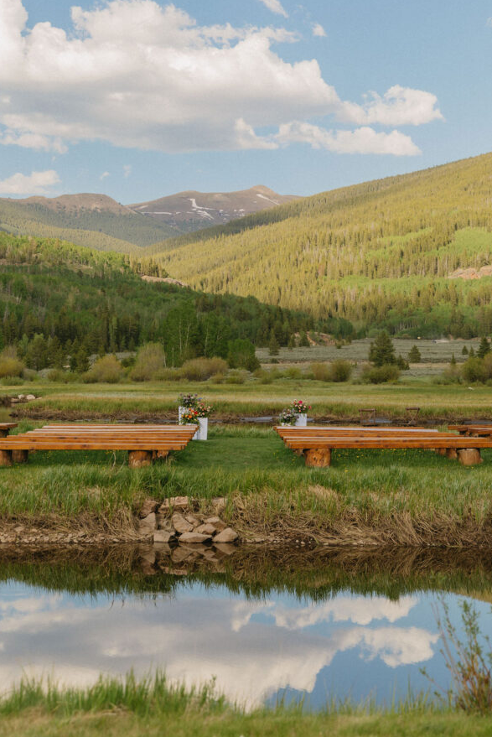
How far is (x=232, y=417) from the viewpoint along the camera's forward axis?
112 ft

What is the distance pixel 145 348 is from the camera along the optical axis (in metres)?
78.3

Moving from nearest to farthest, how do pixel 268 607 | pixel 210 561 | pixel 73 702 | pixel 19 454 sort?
pixel 73 702 → pixel 268 607 → pixel 210 561 → pixel 19 454

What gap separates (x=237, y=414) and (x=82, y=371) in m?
44.4

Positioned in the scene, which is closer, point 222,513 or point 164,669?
point 164,669

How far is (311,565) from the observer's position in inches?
462

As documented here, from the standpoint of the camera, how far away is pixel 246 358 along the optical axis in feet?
250

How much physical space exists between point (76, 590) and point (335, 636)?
13.7 ft

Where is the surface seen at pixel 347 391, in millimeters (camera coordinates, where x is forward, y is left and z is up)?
(50242, -7774, -1742)

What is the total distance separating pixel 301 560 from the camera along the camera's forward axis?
39.5 feet

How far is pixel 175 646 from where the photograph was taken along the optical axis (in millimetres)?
8206

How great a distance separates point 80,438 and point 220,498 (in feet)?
14.4

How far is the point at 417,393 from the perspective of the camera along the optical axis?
4913cm

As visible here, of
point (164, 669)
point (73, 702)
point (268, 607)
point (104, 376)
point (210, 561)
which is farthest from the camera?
point (104, 376)

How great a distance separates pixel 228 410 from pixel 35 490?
76.3ft

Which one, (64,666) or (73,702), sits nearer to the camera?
(73,702)

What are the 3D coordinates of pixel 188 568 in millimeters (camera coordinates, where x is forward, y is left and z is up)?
(11387, 998, -3440)

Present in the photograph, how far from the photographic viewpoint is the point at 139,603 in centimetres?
982

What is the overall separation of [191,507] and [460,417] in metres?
24.6

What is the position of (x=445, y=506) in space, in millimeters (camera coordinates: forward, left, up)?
(13212, -3992, -2752)

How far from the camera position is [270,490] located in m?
13.5

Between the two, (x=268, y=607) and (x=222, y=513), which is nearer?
(x=268, y=607)

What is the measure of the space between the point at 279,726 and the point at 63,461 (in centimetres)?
1210
